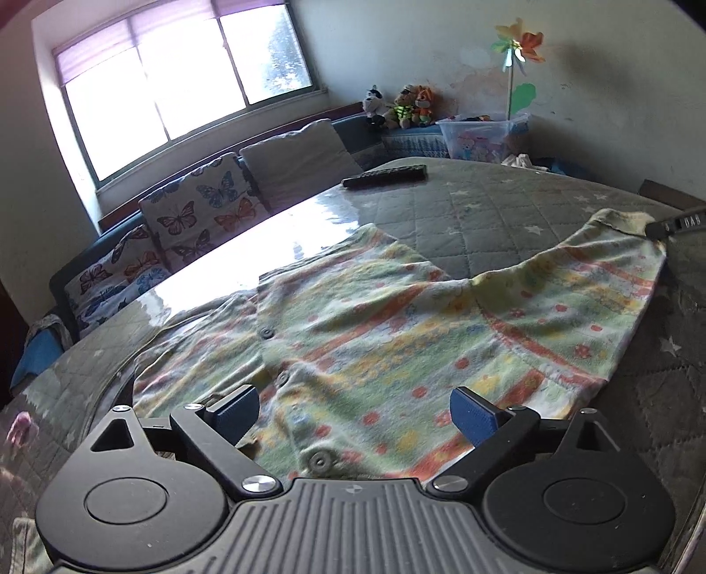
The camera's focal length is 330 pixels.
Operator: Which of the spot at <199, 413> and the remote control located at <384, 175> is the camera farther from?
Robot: It's the remote control located at <384, 175>.
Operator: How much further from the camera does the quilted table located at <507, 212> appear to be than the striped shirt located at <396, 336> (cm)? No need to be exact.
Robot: Close to 12 centimetres.
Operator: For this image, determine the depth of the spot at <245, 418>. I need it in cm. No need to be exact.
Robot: The camera is 13 centimetres from the spot at <245, 418>.
